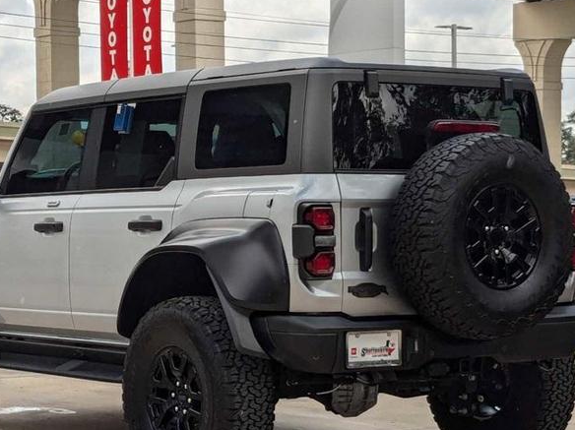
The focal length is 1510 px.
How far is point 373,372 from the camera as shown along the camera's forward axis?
23.6 feet

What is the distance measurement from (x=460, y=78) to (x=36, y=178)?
2693mm

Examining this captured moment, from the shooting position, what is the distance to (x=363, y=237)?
7.08 m

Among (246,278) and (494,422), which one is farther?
(494,422)

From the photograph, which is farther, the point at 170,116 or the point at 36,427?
the point at 36,427

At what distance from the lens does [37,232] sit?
342 inches

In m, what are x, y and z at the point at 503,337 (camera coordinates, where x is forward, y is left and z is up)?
(7.25, -1.04, -0.59)

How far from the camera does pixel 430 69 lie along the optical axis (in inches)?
303

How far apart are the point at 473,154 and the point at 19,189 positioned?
10.6 ft

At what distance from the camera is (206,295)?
755 cm

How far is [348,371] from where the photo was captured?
23.0ft

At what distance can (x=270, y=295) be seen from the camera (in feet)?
22.8

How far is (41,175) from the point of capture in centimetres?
893

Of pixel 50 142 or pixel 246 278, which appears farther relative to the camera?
pixel 50 142

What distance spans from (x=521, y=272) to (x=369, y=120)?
104cm

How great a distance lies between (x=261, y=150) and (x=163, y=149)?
83cm

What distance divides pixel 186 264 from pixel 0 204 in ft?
6.64

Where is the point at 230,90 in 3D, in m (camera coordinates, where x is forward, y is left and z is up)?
(7.74, 0.29, 0.64)

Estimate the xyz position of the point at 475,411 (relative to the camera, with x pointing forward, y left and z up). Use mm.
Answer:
(8078, -1003, -1053)

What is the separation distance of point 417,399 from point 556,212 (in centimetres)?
396

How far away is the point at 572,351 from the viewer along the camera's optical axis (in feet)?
25.6
